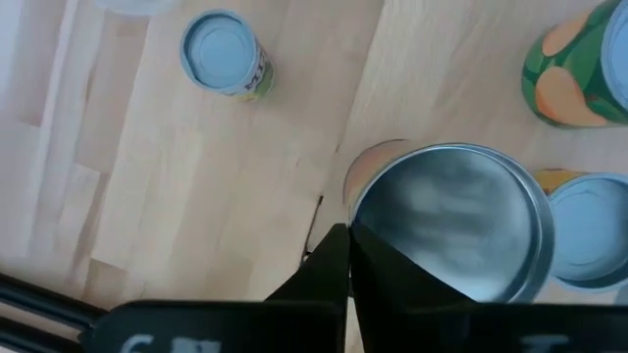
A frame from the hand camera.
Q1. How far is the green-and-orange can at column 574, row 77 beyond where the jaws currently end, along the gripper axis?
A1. 6.3 cm forward.

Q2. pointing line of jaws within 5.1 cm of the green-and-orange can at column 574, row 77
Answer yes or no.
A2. No.

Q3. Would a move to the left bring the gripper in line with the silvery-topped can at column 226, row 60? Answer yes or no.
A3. Yes.

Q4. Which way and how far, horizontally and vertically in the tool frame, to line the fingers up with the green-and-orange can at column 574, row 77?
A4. It's 11.3 cm right and 5.0 cm up in the gripper's frame.

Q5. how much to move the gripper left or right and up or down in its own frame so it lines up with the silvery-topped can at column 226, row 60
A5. The alignment correction needed for the silvery-topped can at column 226, row 60 in the tool frame is 8.6 cm left and 5.9 cm up.

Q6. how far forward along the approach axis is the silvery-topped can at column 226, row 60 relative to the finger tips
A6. Estimated 18.5 cm.

